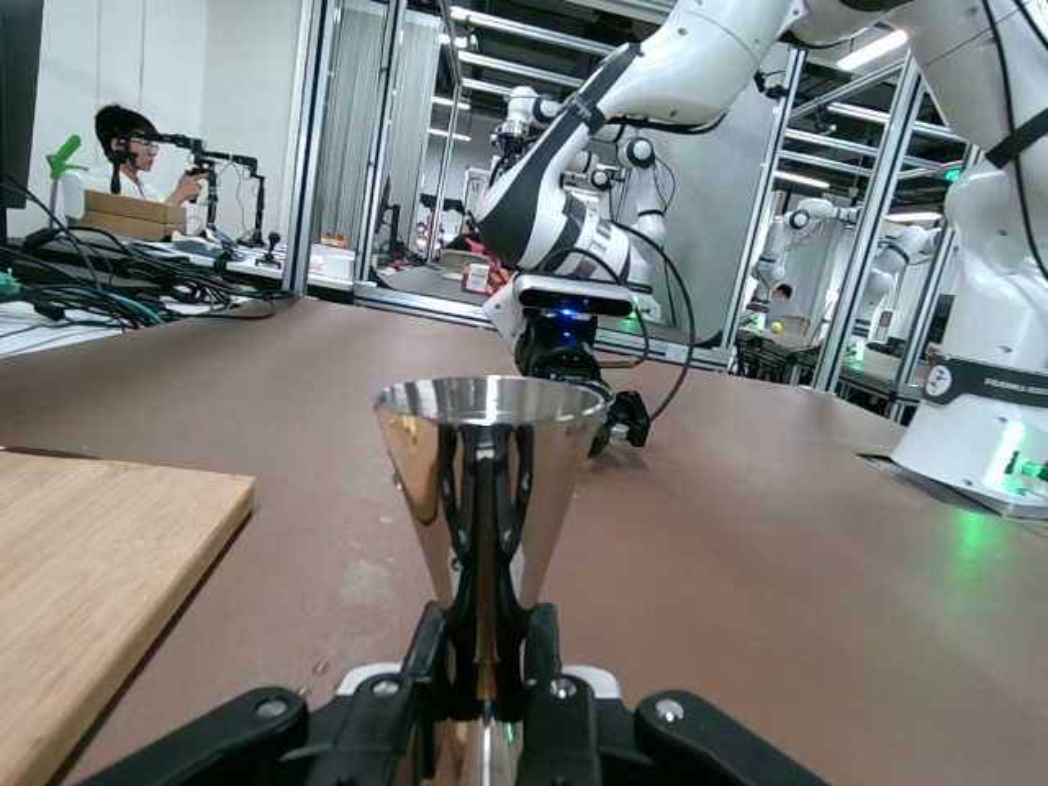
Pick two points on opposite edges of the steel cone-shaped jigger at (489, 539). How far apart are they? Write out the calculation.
Actual size: about 7.2 cm
Endpoints: (489, 377), (489, 706)
Size in the image = 706 - 377 = 329 px
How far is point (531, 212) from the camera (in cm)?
59.7
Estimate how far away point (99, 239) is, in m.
1.003
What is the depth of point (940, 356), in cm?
74.6
